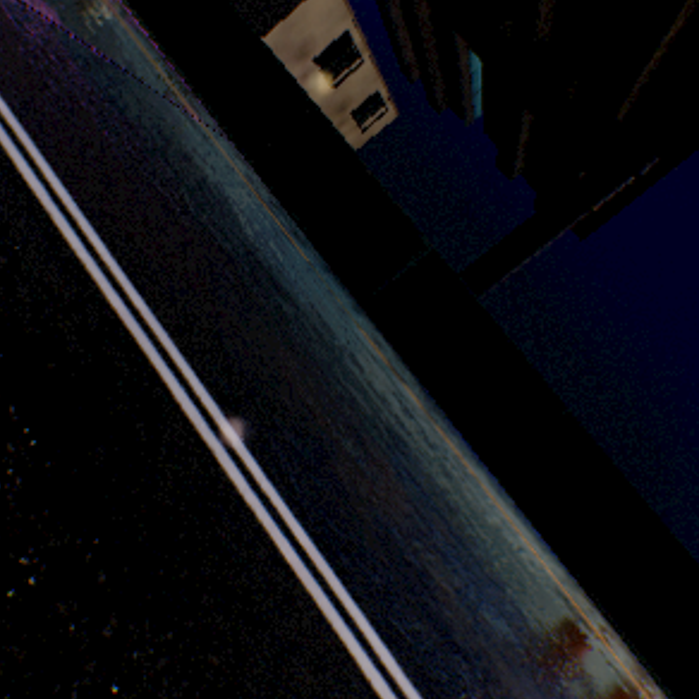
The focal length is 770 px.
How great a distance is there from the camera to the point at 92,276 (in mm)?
3580

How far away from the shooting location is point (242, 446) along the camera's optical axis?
3.87m

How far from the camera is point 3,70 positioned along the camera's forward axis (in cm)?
438

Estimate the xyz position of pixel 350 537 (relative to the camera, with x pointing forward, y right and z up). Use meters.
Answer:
(4.38, -0.02, -0.97)

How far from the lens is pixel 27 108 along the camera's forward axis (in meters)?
4.31

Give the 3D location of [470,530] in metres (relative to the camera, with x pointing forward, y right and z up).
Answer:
(7.23, 1.02, -1.51)

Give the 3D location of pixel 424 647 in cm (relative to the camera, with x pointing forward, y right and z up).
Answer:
(428, 36, -148)

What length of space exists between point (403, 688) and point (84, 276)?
2343 millimetres

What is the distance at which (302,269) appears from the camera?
29.5ft

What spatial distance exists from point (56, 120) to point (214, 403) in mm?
2232

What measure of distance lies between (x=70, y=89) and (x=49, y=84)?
0.41 meters

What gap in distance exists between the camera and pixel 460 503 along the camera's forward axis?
766 cm

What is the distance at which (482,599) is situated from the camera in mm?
5962

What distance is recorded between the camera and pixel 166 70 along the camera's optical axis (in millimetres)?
10523

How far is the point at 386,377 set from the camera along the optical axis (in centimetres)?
891
